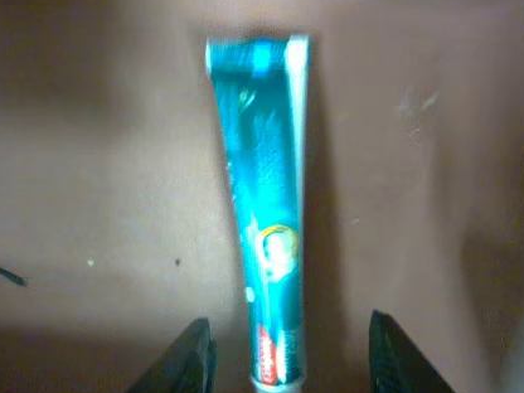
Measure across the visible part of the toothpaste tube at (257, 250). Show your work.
True size ≈ 12.9 cm
Opposite edges: (257, 39), (257, 387)
Size in the image = 387 − 39 = 348 px
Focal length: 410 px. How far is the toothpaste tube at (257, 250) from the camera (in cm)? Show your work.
Distance = focal length × true size / size in the image = 410 × 12.9 / 348 = 15.2 cm
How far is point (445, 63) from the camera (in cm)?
14.7
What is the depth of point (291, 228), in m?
0.145
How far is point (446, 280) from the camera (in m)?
0.167
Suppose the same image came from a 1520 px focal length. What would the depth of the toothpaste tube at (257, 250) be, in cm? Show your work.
Distance = focal length × true size / size in the image = 1520 × 12.9 / 348 = 56.3 cm
